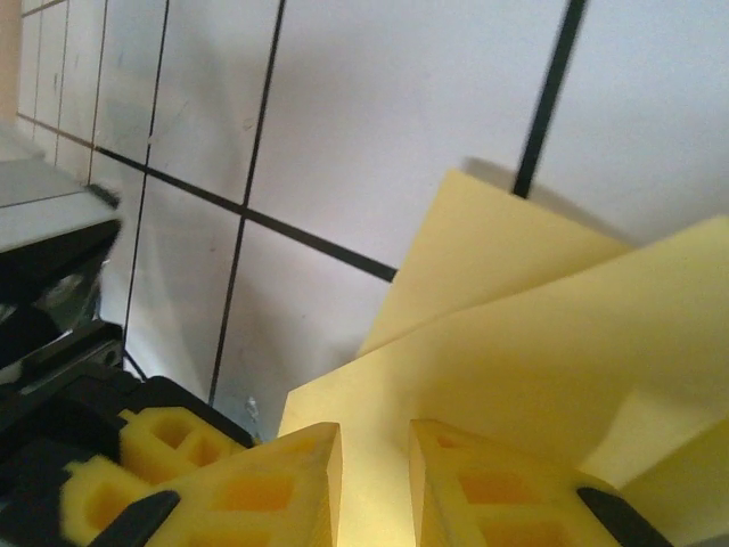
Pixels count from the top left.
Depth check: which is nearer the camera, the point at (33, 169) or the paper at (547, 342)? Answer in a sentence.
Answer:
Comparing how far the point at (33, 169) and the paper at (547, 342) are from the camera, the nearer is the paper at (547, 342).
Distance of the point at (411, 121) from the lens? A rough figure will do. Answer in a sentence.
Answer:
Measured from the camera, the point at (411, 121) is 11 centimeters away.
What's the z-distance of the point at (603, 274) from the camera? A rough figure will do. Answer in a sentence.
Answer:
The z-distance from the camera to the point at (603, 274) is 7 centimeters.
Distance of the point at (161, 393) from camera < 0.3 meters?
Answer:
Yes
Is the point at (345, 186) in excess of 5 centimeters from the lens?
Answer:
Yes
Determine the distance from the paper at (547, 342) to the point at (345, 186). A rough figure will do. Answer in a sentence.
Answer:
Taking depth into account, the paper at (547, 342) and the point at (345, 186) are 7 centimeters apart.
